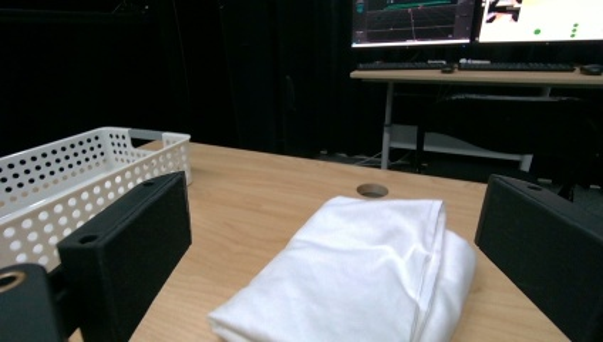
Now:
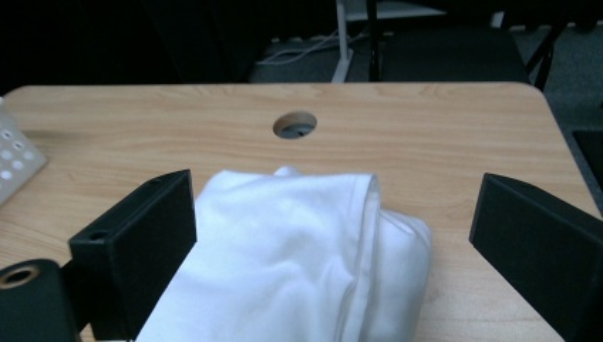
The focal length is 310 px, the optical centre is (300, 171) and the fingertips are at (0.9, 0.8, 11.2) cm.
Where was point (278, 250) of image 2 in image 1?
[379, 237]
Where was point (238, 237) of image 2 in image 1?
[352, 228]
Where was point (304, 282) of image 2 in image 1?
[395, 256]
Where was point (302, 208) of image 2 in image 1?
[396, 215]
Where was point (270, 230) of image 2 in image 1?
[375, 226]
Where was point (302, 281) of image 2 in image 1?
[394, 256]
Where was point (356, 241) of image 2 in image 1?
[432, 234]
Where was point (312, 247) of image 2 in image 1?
[401, 237]
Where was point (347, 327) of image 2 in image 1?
[427, 275]
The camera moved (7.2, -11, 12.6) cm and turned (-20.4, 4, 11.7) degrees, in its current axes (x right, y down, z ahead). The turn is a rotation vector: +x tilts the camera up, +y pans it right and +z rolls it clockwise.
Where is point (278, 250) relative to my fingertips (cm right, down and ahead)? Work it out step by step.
Match in image 1: (379, 237)
Lens distortion: small
With the camera's turn undone = (379, 237) rotated by (20.4, -4, -11.7) degrees = (356, 111)
Disparity in y = 111 - 250 = -139 px
Pixels from centre = 111 - 171 = -60 px
Depth = (focal length · move down - pixels from centre · move ahead) / disparity = (310 · (-11) - (-60) · 12.6) / (-139) = (-3410 - (-756)) / (-139) = -2654 / (-139) = 19.1 cm
Right of the camera = (x - centre x) · depth / focal length = (278 - 300) · 19.1 / 310 = -1.4 cm
Down from the camera = (y - centre y) · depth / focal length = (250 - 171) · 19.1 / 310 = 4.9 cm
Offset = (right, down, depth) - fingertips = (-1.4, 4.9, 19.1) - (0.9, 0.8, 11.2) = (-2.3, 4.1, 7.9) cm
Is that point where the fingertips would close? no
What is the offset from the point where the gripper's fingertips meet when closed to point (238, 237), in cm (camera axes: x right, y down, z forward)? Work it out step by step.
Match in image 1: (352, 228)
Lens distortion: small
With the camera's turn undone = (352, 228) rotated by (20.4, -4, -11.7) degrees = (329, 108)
Disparity in y = 108 - 237 = -129 px
Pixels from centre = 108 - 171 = -63 px
Depth = (focal length · move down - pixels from centre · move ahead) / disparity = (310 · (-11) - (-63) · 12.6) / (-129) = (-3410 - (-793.8)) / (-129) = -2616.2 / (-129) = 20.3 cm
Right of the camera = (x - centre x) · depth / focal length = (238 - 300) · 20.3 / 310 = -4.1 cm
Down from the camera = (y - centre y) · depth / focal length = (237 - 171) · 20.3 / 310 = 4.3 cm
Offset = (right, down, depth) - fingertips = (-4.1, 4.3, 20.3) - (0.9, 0.8, 11.2) = (-5.0, 3.5, 9.1) cm
Is that point where the fingertips would close? no
